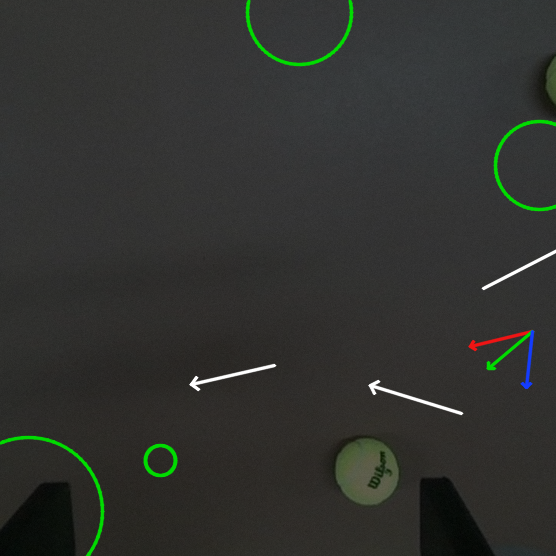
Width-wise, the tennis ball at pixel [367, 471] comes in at 2.7 inches.
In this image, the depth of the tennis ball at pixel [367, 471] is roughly 24.5 inches.
